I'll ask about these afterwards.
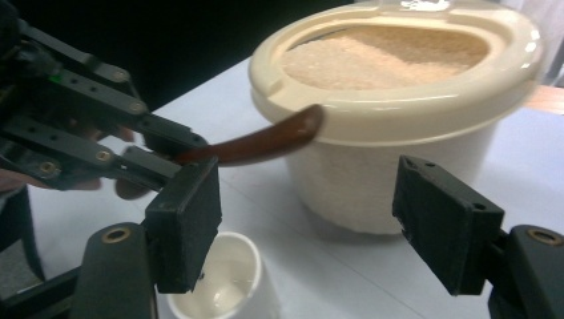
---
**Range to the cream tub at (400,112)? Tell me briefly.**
About 14.7 cm from the camera.

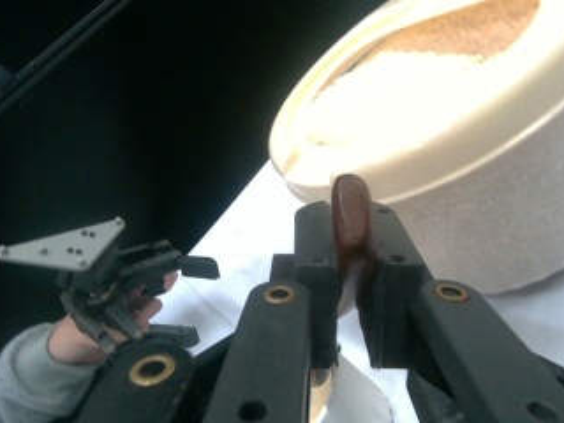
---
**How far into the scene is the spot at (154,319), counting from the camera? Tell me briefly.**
Roughly 52.5 cm from the viewpoint.

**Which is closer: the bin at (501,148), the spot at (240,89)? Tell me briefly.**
Closer: the bin at (501,148)

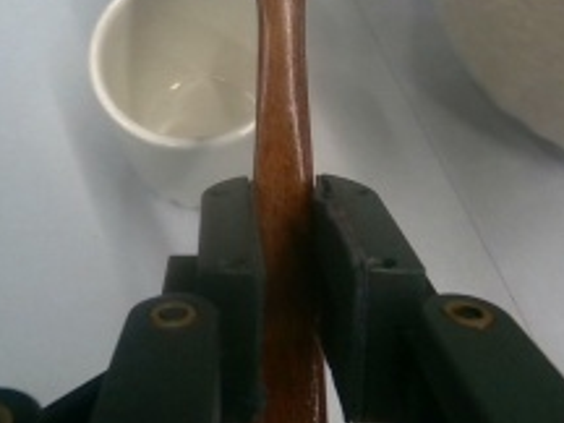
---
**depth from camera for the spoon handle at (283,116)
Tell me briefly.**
It's about 9.6 cm away.

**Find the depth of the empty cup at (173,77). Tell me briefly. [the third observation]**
Depth: 22.0 cm.

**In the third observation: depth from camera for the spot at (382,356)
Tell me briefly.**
Maybe 7.6 cm.

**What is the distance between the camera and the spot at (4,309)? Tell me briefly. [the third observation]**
Looks like 20.7 cm.

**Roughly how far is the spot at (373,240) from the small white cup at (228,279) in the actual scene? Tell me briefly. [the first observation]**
The distance is about 13.0 cm.

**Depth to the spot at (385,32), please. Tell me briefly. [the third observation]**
25.0 cm, roughly.

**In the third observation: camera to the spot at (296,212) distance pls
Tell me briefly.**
Estimated at 9.5 cm.

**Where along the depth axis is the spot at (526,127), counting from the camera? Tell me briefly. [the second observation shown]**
The spot at (526,127) sits about 14.0 cm away.

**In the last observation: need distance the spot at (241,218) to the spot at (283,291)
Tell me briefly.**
That's roughly 1.4 cm.

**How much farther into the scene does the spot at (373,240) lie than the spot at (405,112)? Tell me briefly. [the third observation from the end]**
I'd say 11.1 cm.

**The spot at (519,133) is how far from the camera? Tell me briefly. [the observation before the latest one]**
Estimated at 14.1 cm.

